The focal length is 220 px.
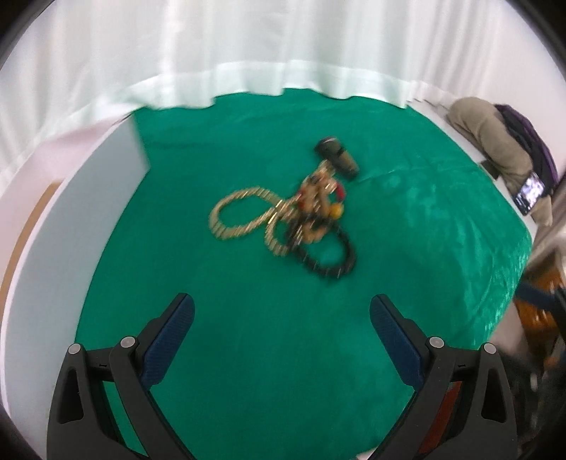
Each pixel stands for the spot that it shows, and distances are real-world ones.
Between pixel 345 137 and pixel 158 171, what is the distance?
0.323m

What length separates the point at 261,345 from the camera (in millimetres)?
167

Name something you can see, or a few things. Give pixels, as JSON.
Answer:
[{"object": "gold necklace", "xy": [244, 216]}]

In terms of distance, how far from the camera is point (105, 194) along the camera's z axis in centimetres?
19.5

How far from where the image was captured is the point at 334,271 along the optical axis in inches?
8.13

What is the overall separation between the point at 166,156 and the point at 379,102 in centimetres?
58.6

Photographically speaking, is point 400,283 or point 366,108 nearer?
point 400,283

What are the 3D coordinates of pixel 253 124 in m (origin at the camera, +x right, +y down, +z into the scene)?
(-0.050, -0.205, 0.365)

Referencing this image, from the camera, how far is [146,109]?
0.409 m

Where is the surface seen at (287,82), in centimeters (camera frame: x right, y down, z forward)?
(1.7, -40.6, 47.9)

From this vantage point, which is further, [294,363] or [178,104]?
[178,104]

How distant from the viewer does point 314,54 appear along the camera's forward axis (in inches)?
16.47

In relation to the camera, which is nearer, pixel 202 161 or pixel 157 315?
pixel 157 315

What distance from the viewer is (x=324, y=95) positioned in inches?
19.05

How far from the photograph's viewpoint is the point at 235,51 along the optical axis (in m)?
0.370

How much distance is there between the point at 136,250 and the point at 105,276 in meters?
0.052

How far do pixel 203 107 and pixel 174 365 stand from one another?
48.3 centimetres

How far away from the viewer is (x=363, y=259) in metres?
0.219
